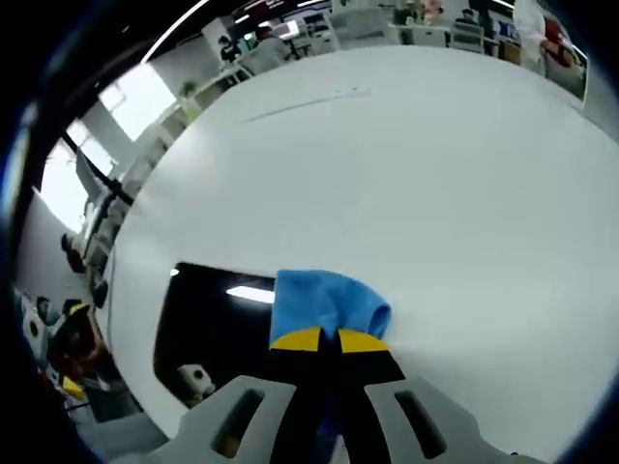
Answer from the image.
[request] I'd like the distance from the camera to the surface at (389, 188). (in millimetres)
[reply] approx. 178 millimetres
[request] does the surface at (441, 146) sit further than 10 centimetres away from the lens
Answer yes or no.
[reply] yes
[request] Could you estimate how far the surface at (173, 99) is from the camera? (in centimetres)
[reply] approx. 316.1 centimetres
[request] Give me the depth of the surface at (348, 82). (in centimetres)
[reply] approx. 34.3 centimetres
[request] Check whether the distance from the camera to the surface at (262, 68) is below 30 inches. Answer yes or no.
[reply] no
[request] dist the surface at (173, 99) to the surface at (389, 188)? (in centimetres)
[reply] approx. 580.0 centimetres
